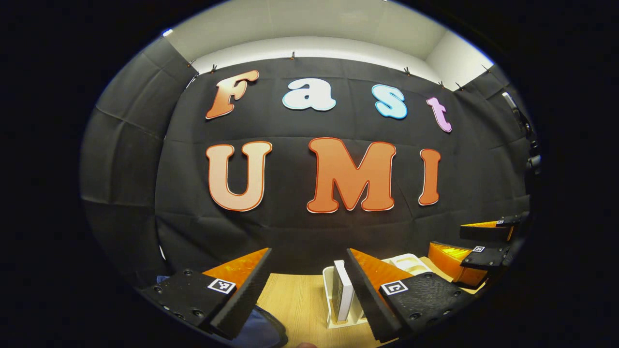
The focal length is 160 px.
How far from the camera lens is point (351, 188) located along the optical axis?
600mm

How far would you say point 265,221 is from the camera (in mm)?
601

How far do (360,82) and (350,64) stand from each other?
172 millimetres

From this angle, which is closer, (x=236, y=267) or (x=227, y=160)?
(x=236, y=267)

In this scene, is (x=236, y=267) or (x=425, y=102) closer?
(x=236, y=267)

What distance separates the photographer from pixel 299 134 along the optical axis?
0.599m

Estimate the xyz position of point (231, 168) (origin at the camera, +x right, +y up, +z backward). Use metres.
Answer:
(-0.326, 0.048, -0.590)

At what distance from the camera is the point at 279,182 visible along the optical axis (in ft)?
1.960

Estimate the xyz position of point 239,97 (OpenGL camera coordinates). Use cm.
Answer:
(-33.6, 44.5, -59.0)

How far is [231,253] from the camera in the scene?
624 millimetres

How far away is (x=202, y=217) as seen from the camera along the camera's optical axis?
58.6cm

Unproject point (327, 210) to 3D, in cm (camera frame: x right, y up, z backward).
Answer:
(7.2, -14.5, -59.9)

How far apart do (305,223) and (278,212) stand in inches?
4.81

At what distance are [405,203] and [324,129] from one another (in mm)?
523

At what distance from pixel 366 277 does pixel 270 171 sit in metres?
0.560

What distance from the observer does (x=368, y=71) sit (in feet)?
2.040

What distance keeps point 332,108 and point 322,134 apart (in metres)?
0.152

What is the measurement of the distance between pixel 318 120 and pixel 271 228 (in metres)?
0.554

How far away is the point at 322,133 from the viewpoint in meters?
0.602

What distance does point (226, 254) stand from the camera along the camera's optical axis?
2.038 ft
